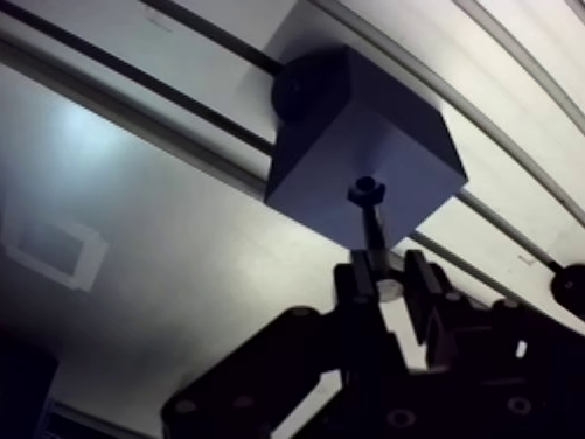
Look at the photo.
- Estimate the camera's range to the spot at (34, 53). Report lengths in centimeters.
- 25 cm
- Estimate the camera's range to the spot at (472, 237). Report lengths in centimeters.
- 33 cm
- Estimate the camera's range to the spot at (430, 150). Report lengths in centimeters.
- 20 cm
- Estimate the camera's range to the spot at (433, 328). Report lengths in centimeters.
- 13 cm
- Estimate the camera's range to the spot at (498, 241). Report lengths in centimeters.
- 33 cm
